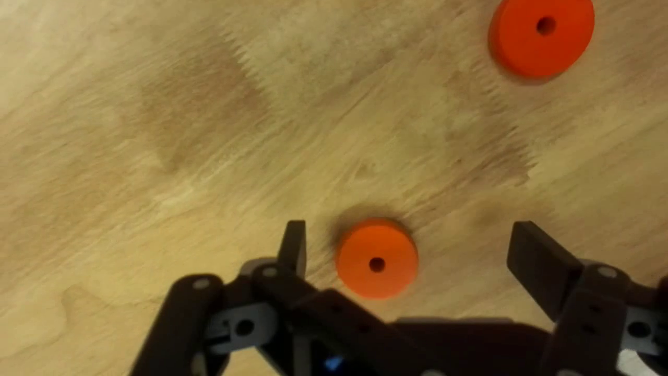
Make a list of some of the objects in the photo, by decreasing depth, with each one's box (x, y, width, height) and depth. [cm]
1. orange round disc: [336, 219, 82, 80]; 17.6 cm
2. orange round disc: [489, 0, 105, 78]; 14.7 cm

